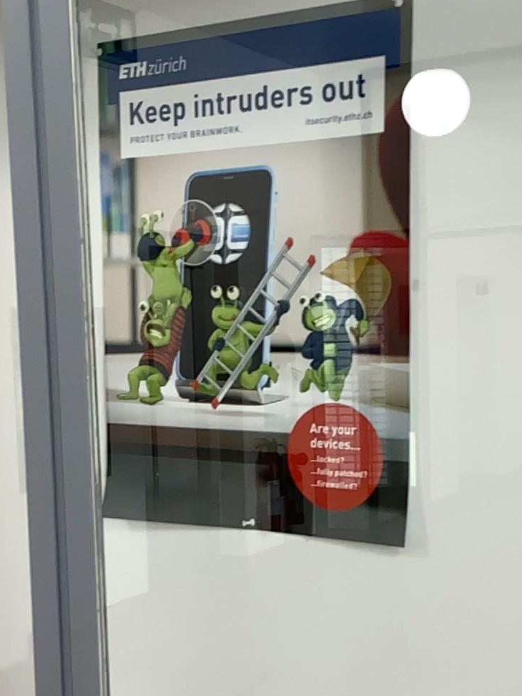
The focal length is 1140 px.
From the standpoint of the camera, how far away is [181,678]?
55.9 inches

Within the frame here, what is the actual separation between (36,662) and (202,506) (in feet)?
1.31

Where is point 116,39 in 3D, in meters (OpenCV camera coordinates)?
(-0.18, -0.38, 1.44)

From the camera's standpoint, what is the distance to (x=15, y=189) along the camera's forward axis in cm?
102

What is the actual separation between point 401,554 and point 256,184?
0.46 meters

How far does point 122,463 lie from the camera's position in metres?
1.45

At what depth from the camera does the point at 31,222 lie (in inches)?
39.4

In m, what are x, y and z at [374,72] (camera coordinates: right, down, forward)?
(0.12, -0.30, 1.25)

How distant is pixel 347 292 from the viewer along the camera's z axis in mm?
1281

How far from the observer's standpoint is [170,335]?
1412mm

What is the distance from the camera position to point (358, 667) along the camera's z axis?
1.29 meters

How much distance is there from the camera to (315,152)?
4.26 feet

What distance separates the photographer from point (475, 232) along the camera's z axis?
121 cm

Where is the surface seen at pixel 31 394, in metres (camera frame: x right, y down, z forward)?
(-0.20, 0.04, 1.01)
